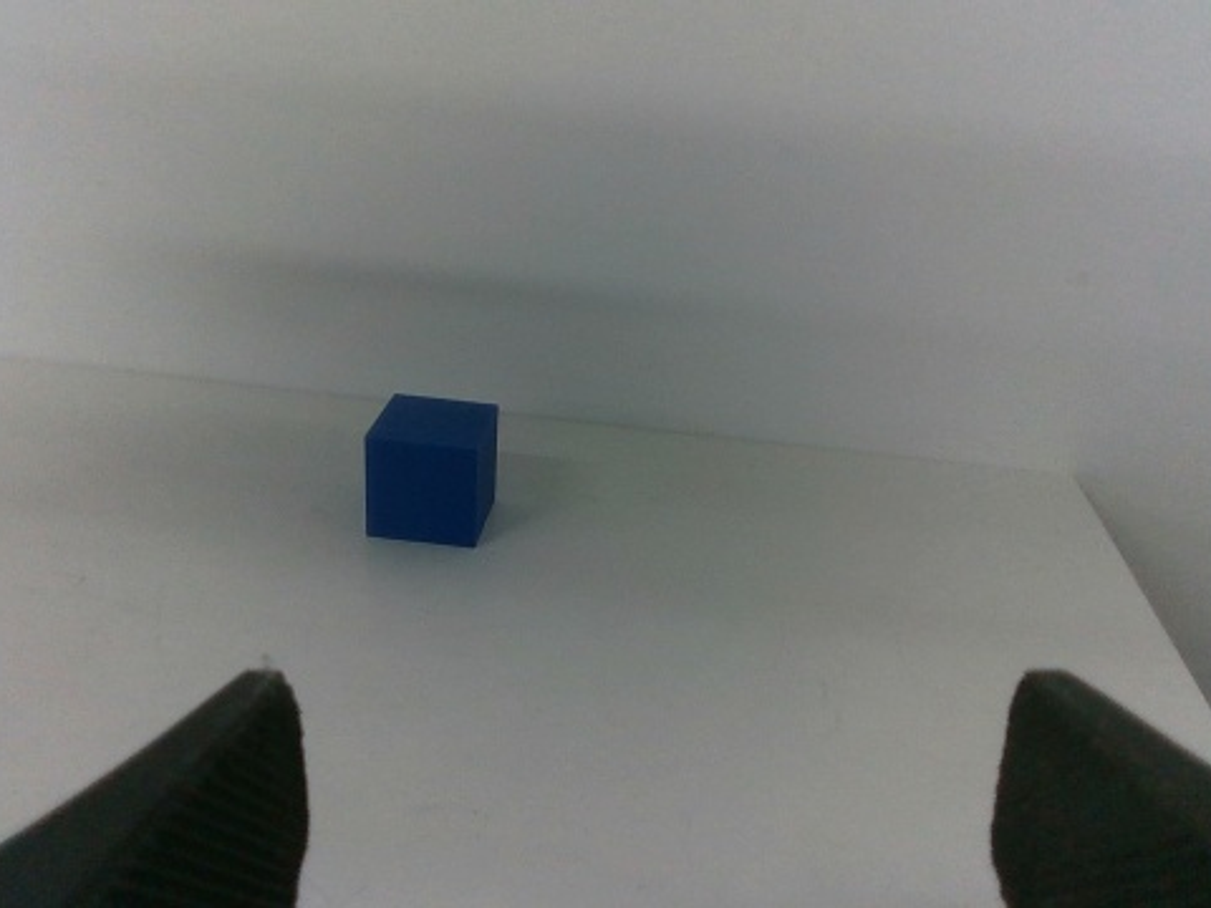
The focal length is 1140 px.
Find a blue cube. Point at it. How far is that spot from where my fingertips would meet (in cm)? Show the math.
Where the fingertips would meet: at (647, 767), depth ~ 11.9 cm
Blue cube: at (427, 472), depth ~ 49.9 cm
Forward = object depth - fingertip depth = 49.9 - 11.9 = 38.0 cm
Right of the fingertips ~ -7.3 cm
Down from the fingertips ~ -2.6 cm
Straight-line distance = sqrt(forward**2 + right**2 + down**2) = sqrt(38.0**2 + (-7.3)**2 + (-2.6)**2) = 38.8 cm
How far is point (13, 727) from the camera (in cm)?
38.5
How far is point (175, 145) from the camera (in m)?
0.624
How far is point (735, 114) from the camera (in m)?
0.585
